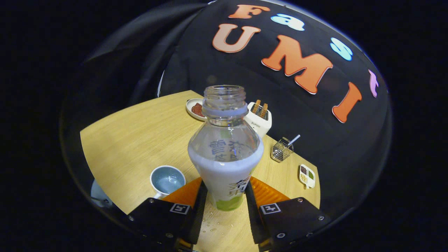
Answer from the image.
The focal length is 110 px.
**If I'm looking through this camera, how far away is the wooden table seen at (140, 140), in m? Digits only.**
0.329

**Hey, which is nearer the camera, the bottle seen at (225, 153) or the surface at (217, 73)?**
bottle seen at (225, 153)

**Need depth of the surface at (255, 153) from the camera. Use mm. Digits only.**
82

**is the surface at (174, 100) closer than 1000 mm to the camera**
yes

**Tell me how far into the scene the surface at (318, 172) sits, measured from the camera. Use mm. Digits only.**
612

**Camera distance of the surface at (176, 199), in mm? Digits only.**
82

